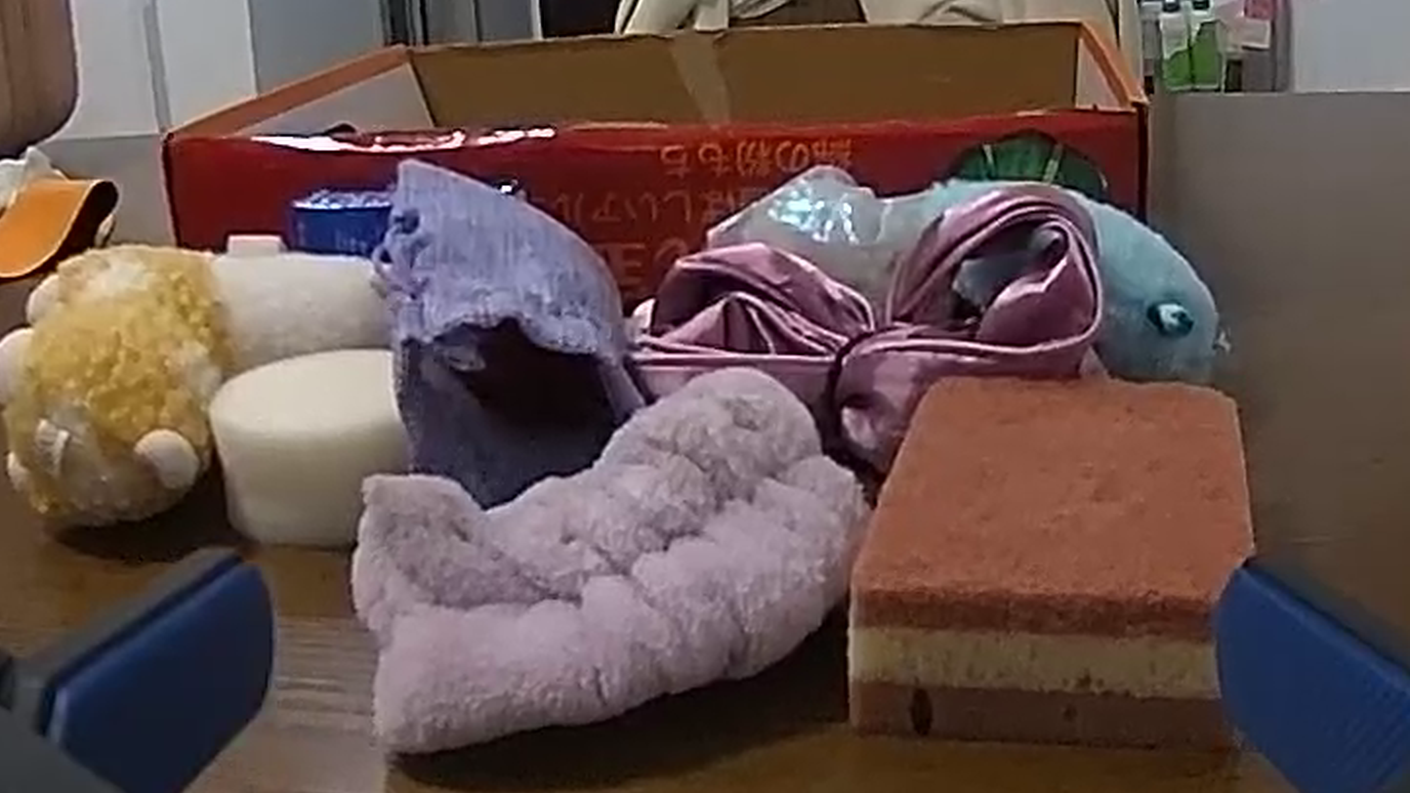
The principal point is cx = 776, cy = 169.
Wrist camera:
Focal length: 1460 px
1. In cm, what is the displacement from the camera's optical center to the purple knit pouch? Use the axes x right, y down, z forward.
(-5.8, 1.9, 31.0)
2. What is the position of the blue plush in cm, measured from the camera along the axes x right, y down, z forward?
(10.1, 2.2, 35.3)
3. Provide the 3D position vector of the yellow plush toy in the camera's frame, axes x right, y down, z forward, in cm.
(-15.2, 3.7, 32.4)
